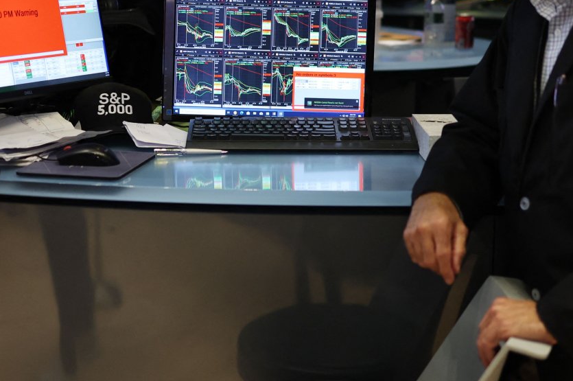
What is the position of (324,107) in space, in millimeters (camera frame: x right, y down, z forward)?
(93, -206, 2499)

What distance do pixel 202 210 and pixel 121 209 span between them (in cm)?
16

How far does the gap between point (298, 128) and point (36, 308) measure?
0.75 m

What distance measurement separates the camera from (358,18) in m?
2.48

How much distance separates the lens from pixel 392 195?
1962mm

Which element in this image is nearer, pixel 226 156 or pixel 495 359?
pixel 495 359

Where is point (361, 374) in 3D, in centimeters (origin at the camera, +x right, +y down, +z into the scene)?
(15, 37, 209)

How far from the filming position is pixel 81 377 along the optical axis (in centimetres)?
203

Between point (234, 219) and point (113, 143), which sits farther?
point (113, 143)

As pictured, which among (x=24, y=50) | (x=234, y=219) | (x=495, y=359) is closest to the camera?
(x=495, y=359)

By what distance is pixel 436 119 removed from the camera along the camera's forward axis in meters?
2.39

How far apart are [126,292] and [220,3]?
0.82 metres

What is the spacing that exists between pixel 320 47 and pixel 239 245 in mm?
710

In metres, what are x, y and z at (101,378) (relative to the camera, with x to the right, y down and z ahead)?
(-0.37, 0.38, 2.03)

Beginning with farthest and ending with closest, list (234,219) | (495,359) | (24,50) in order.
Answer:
(24,50), (234,219), (495,359)

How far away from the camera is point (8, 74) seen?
228cm

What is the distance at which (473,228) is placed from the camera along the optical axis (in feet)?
6.54

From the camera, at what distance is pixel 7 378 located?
6.68ft

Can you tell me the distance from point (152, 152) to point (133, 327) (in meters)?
0.40

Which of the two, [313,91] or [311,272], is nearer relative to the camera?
[311,272]

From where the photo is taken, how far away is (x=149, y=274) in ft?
6.46

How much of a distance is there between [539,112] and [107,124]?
3.47 ft

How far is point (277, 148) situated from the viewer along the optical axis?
2280 millimetres
